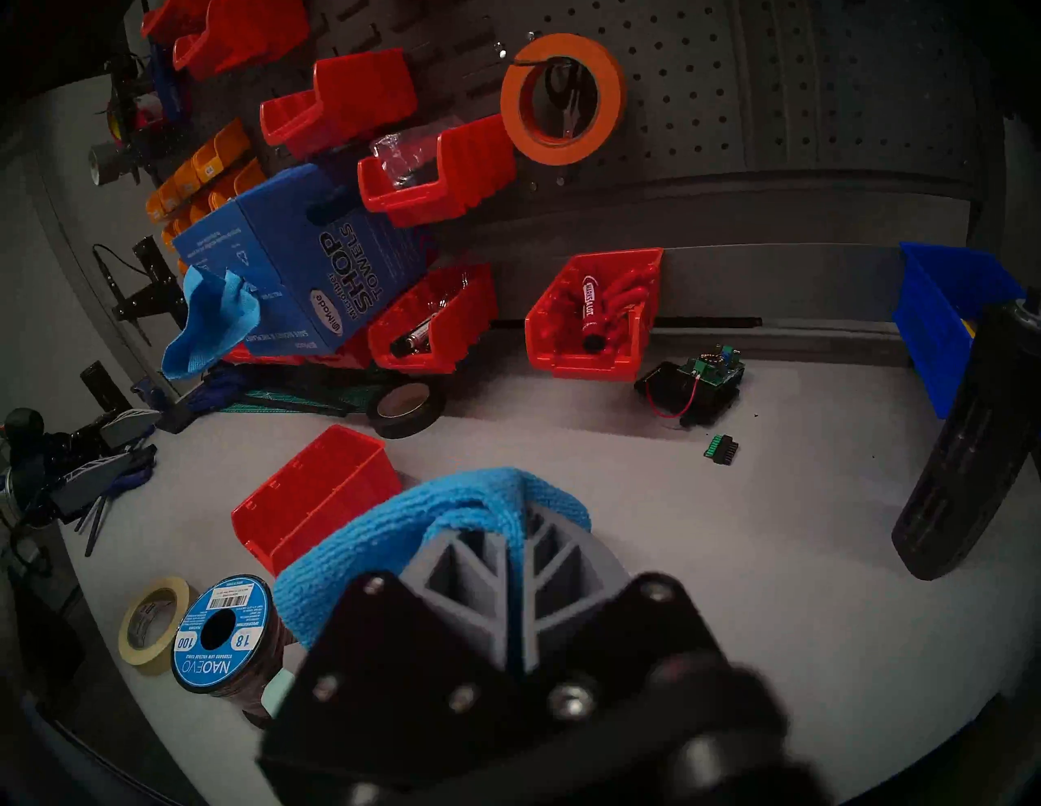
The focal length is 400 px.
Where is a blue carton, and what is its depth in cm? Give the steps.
Pixel: (323, 264)
Edges: (258, 185), (362, 326)
Apparent span = sqrt((362 - 258)**2 + (326 - 185)**2) = 175 px
Real span ~ 17.8 cm
Distance = focal length * real span / apparent span = 400 * 17.8 / 175 = 40.7 cm
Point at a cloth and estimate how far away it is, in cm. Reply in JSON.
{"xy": [222, 309], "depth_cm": 36.7}
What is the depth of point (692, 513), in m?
0.331
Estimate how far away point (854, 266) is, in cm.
32.6
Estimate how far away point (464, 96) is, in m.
0.413
